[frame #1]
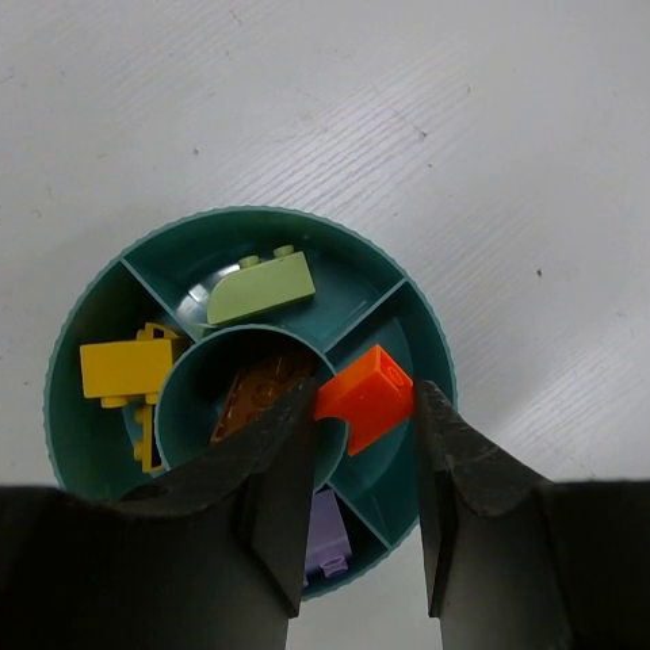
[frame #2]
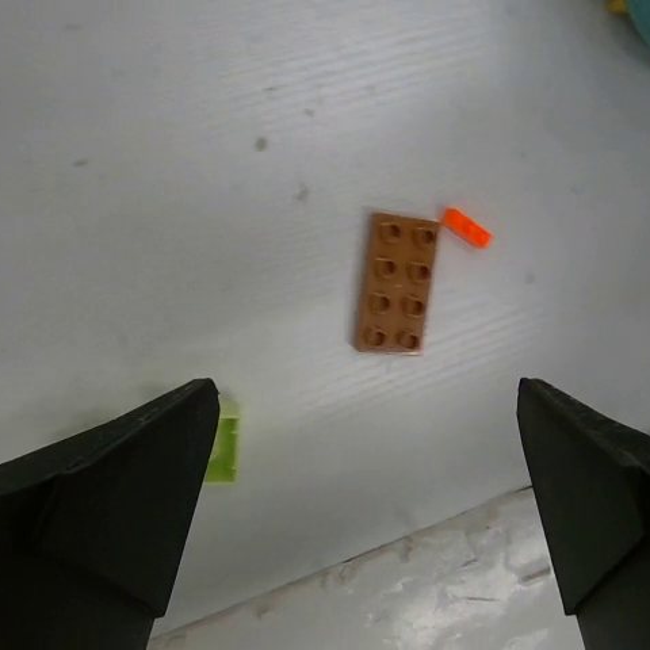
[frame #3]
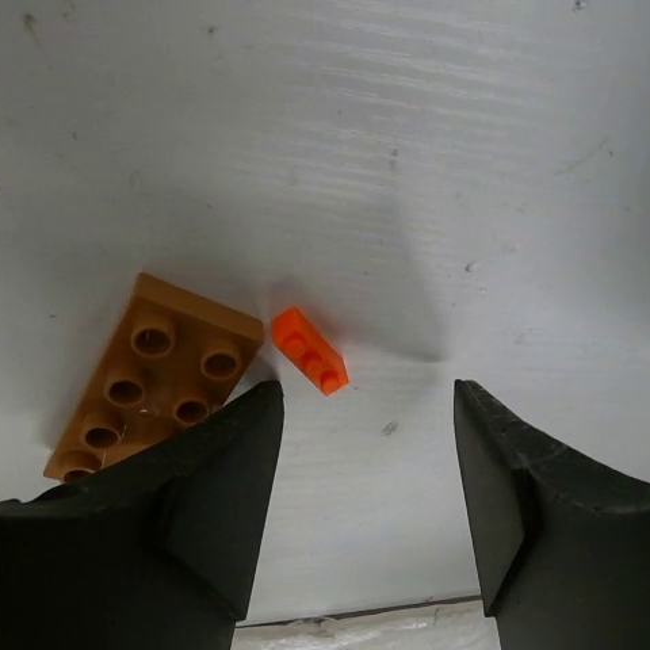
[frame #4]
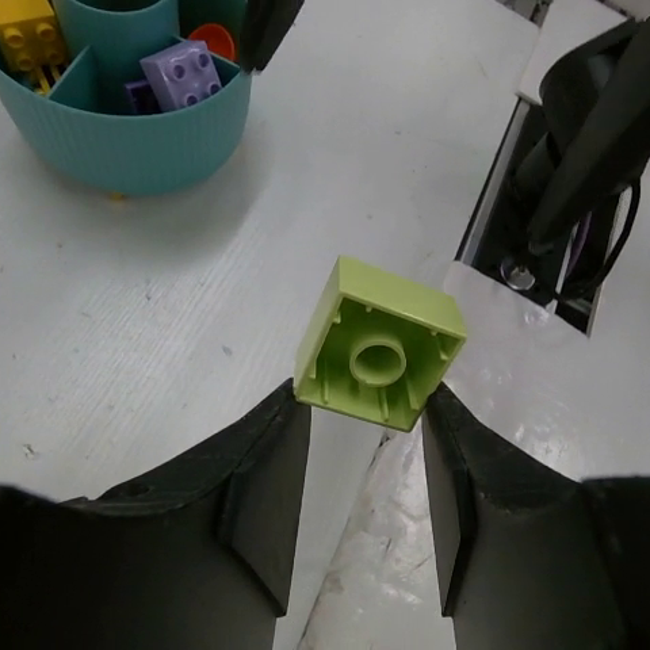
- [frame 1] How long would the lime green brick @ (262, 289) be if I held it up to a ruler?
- 4.4 centimetres.
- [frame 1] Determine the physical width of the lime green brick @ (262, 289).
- 2.1 centimetres.
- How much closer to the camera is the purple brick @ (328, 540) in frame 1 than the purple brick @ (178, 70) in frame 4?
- 9.9 centimetres.
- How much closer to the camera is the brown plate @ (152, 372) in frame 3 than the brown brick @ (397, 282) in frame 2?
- 11.5 centimetres.
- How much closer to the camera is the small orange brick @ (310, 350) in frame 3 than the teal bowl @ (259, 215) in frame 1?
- 6.5 centimetres.
